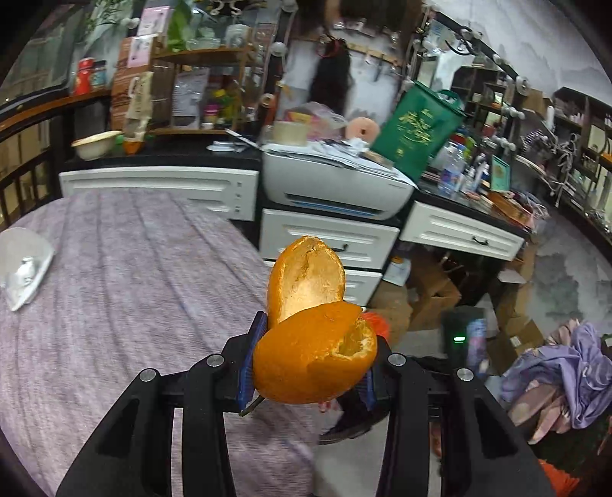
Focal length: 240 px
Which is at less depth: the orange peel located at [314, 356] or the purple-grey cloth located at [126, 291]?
the orange peel
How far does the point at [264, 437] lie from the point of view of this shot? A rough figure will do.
14 cm
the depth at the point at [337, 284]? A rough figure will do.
12 cm
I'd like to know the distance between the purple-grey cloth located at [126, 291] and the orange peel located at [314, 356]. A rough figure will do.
25 cm
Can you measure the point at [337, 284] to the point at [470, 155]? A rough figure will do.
120 cm
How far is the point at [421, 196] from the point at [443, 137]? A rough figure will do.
22 cm
